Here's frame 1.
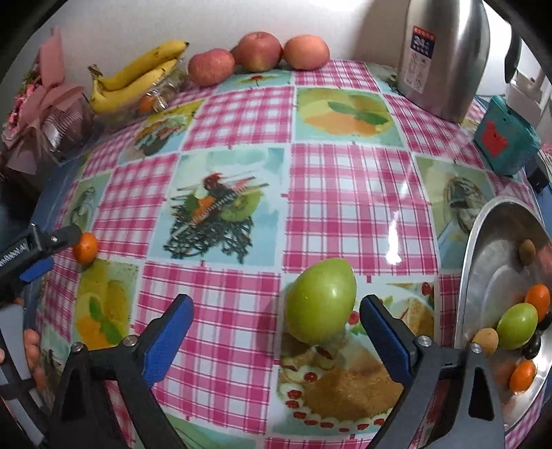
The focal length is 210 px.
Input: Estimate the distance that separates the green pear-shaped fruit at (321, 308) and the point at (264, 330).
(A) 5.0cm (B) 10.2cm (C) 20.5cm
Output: (A) 5.0cm
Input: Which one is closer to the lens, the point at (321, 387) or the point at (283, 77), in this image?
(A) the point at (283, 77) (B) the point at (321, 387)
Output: (B) the point at (321, 387)
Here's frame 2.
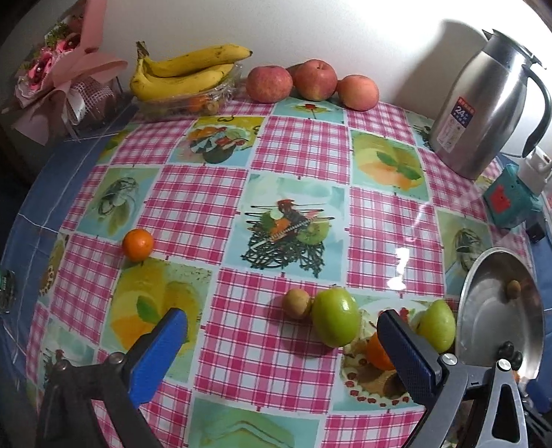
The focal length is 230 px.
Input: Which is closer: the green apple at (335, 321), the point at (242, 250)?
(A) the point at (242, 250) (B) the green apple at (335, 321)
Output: (B) the green apple at (335, 321)
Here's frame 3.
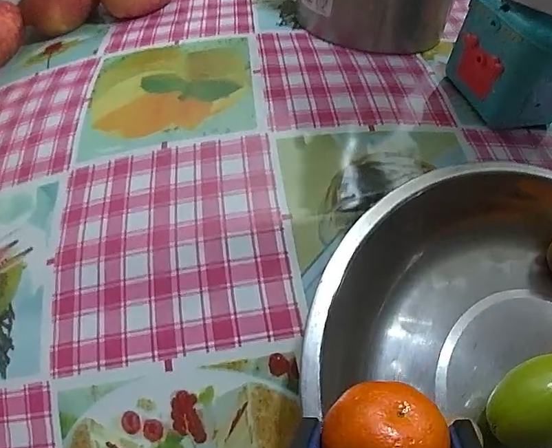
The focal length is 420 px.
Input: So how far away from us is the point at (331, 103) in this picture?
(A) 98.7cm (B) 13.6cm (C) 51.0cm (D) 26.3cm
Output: (D) 26.3cm
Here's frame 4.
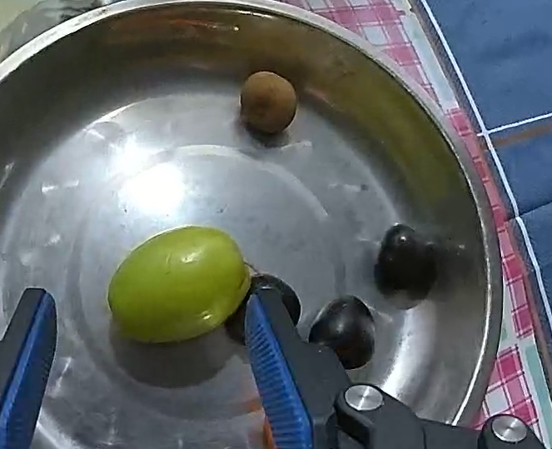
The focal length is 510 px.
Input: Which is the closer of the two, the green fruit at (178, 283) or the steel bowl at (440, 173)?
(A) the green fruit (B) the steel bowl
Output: (A) the green fruit
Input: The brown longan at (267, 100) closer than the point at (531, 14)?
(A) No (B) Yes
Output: (B) Yes
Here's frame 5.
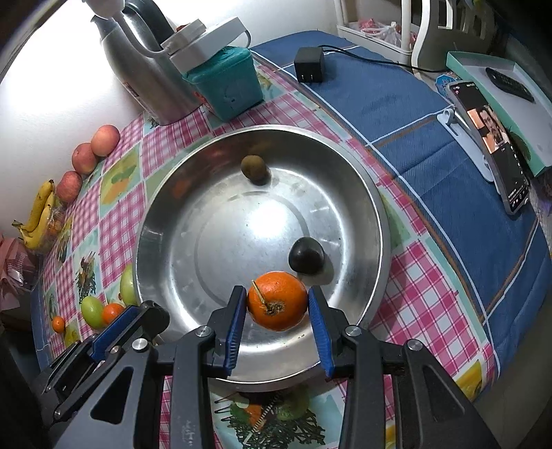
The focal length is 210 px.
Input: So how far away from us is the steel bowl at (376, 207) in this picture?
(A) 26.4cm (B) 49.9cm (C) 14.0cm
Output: (C) 14.0cm
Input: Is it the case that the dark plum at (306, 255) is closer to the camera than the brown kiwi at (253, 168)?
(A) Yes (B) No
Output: (A) Yes
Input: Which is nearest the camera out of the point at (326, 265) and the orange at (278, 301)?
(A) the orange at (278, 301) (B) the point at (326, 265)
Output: (A) the orange at (278, 301)
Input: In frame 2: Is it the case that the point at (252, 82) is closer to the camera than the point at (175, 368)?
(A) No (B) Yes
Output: (A) No
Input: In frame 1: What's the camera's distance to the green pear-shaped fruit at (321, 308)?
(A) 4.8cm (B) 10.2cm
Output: (B) 10.2cm
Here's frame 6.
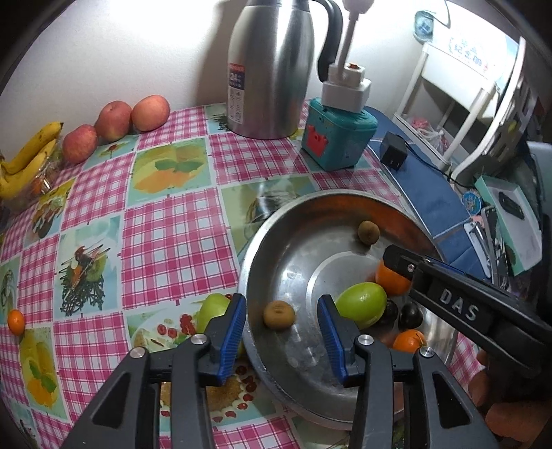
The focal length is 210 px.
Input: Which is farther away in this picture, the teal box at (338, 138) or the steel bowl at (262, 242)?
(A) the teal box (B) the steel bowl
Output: (A) the teal box
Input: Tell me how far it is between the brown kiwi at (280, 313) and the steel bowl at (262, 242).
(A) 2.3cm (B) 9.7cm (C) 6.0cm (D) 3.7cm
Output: (C) 6.0cm
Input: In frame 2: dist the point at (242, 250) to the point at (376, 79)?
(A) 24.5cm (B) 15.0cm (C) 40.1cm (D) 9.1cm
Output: (C) 40.1cm
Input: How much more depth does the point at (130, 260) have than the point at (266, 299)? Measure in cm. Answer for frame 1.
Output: 2.8cm.
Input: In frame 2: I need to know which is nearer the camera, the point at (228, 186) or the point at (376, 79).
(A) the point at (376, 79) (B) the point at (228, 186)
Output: (B) the point at (228, 186)
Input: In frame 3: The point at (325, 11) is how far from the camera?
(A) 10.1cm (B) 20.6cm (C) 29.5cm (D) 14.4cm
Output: (C) 29.5cm
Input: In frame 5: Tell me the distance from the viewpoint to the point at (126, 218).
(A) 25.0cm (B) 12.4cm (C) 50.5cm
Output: (A) 25.0cm
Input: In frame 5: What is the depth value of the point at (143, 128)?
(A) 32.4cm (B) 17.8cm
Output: (A) 32.4cm
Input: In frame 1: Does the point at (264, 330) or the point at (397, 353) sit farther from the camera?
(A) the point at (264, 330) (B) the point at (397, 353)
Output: (A) the point at (264, 330)
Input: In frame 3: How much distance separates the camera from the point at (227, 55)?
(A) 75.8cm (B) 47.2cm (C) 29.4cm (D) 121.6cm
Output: (C) 29.4cm
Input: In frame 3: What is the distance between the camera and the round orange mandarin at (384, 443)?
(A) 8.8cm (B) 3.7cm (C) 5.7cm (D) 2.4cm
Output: (A) 8.8cm
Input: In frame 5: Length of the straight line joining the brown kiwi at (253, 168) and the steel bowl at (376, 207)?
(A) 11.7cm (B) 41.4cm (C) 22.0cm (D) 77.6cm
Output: (A) 11.7cm
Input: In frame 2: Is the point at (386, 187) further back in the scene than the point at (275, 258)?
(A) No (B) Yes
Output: (B) Yes
